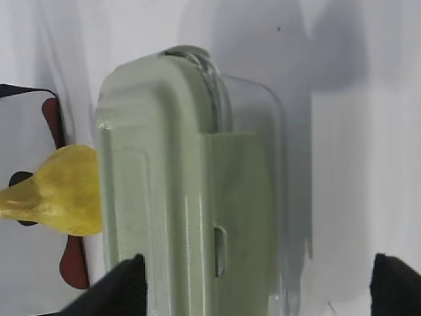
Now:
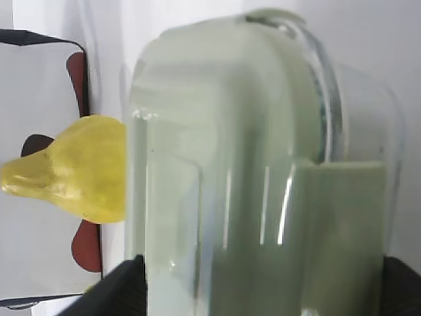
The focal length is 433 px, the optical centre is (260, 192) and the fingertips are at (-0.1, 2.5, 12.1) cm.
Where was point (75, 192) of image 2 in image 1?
[59, 208]
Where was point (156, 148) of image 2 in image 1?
[117, 148]
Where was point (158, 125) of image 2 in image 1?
[117, 131]
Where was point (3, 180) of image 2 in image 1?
out of view
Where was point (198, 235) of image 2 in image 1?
[150, 199]
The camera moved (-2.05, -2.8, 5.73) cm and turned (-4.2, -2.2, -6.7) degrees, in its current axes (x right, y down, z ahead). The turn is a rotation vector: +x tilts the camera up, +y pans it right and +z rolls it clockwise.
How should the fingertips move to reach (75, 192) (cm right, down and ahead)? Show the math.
In image 1: (59, 208)
Lens distortion: small
With the camera's turn undone = (59, 208) rotated by (4.2, 2.2, 6.7) degrees = (80, 154)
Disparity in y = 154 − 192 = -38 px
Pixels from centre = 154 − 192 = -38 px
Depth = (focal length × move down − pixels from centre × move ahead) / disparity = (433 × (-2.8) − (-38) × 5.73) / (-38) = (-1212.4 − (-217.74)) / (-38) = -994.66 / (-38) = 26.2 cm
Right of the camera ≈ -11.0 cm
Down from the camera ≈ 0.0 cm
Offset = (right, down, depth) − fingertips = (-11.0, 0.0, 26.2) − (-0.1, 2.5, 12.1) = (-10.9, -2.5, 14.1) cm
Between the fingers? no
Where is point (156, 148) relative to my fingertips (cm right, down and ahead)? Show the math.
In image 1: (117, 148)
Lens distortion: small
With the camera's turn undone = (117, 148) rotated by (4.2, 2.2, 6.7) degrees = (142, 101)
Disparity in y = 101 − 148 = -47 px
Pixels from centre = 101 − 192 = -91 px
Depth = (focal length × move down − pixels from centre × move ahead) / disparity = (433 × (-2.8) − (-91) × 5.73) / (-47) = (-1212.4 − (-521.43)) / (-47) = -690.97 / (-47) = 14.7 cm
Right of the camera = (x − centre x) × depth / focal length = (156 − 260) × 14.7 / 433 = -3.5 cm
Down from the camera = (y − centre y) × depth / focal length = (148 − 192) × 14.7 / 433 = -1.5 cm
Offset = (right, down, depth) − fingertips = (-3.5, -1.5, 14.7) − (-0.1, 2.5, 12.1) = (-3.4, -4.0, 2.6) cm
Between the fingers? no
